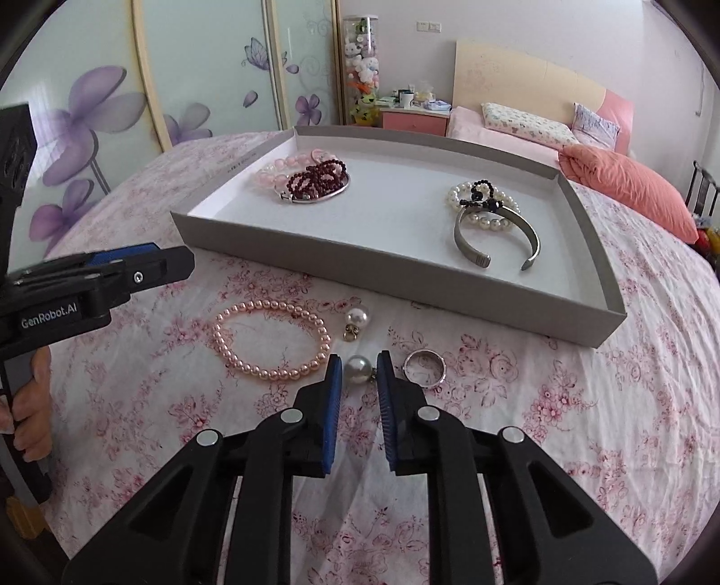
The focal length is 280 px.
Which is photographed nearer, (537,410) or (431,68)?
(537,410)

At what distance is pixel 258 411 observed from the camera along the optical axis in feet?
0.388

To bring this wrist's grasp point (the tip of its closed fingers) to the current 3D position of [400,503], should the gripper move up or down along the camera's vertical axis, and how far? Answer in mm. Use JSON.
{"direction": "down", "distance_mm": 51}

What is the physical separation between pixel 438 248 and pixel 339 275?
0.242 feet

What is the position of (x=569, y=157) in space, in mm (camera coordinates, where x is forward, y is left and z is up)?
(948, -1034, 663)

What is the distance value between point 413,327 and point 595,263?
0.482 ft

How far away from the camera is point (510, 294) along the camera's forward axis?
0.122 meters

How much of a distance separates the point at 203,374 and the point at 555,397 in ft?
0.626

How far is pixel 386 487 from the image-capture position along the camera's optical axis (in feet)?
0.311

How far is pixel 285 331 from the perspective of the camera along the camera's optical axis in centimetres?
14.8

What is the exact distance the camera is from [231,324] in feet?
0.500

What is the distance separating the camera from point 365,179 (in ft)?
0.830

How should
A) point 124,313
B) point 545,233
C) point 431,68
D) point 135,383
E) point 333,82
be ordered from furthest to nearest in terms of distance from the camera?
point 333,82 > point 431,68 > point 545,233 > point 124,313 > point 135,383

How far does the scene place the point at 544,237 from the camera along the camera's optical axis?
0.194m

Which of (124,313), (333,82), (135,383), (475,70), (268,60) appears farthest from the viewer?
(333,82)

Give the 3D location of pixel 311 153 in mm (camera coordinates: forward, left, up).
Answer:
(271, 52, 150)

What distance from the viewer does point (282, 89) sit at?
3.869 ft

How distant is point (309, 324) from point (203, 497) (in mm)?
115

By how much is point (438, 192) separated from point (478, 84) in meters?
1.955

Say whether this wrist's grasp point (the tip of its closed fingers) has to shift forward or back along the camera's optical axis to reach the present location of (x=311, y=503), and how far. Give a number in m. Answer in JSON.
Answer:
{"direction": "back", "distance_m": 0.039}

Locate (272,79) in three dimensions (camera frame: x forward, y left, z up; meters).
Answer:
(1.113, 0.466, 1.139)

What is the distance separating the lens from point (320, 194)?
9.02 inches

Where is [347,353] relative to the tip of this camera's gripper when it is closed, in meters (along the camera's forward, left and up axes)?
(0.009, 0.007, 0.006)

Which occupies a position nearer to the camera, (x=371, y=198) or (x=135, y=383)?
(x=135, y=383)

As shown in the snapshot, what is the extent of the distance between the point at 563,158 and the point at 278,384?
5.145ft

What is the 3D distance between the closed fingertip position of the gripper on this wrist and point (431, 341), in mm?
40

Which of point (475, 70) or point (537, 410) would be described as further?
point (475, 70)
